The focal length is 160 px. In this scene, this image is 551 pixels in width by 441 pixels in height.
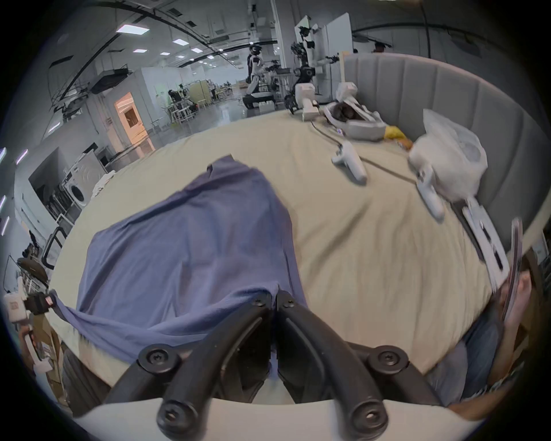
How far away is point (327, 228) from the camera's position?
264 millimetres

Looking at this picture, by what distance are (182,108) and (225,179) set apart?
6.744 meters

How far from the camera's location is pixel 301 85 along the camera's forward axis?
588 millimetres

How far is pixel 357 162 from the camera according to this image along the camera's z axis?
329 mm

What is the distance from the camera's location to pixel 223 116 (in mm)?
3333

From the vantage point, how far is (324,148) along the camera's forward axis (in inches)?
17.53

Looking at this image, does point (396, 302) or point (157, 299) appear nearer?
point (396, 302)

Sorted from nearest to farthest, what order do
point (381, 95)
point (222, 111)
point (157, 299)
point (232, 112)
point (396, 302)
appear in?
point (396, 302) → point (157, 299) → point (381, 95) → point (232, 112) → point (222, 111)

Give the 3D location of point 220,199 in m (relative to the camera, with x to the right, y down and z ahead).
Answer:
(-0.120, -0.046, 0.339)

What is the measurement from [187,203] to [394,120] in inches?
32.34

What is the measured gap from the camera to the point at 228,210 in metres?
0.316

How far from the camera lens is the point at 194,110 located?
4.788 metres

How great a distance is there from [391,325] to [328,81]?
3874mm

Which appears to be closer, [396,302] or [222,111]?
[396,302]

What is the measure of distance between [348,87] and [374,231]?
76.2 centimetres

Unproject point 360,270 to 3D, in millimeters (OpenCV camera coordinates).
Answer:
(122, 72, 209)

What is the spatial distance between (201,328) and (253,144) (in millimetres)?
546

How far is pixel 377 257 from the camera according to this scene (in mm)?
216

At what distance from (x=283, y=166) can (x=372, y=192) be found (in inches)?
8.84

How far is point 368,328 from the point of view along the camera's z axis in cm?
15.6

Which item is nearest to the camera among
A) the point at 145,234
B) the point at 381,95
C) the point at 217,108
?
the point at 145,234

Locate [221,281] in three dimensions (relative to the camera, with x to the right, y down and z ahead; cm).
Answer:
(-8.1, 9.1, 22.4)

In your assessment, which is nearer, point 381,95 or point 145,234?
point 145,234
